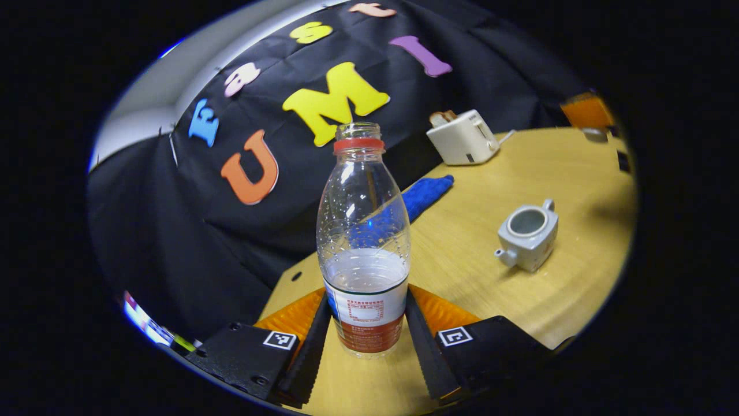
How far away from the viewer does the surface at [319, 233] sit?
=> Depth: 9.1 centimeters.
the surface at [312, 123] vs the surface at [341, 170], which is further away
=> I think the surface at [312, 123].
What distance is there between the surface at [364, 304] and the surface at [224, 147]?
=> About 89.8 centimeters apart.
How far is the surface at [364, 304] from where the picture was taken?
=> Depth: 8.4 centimeters.
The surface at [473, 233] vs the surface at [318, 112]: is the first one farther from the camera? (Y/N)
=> N
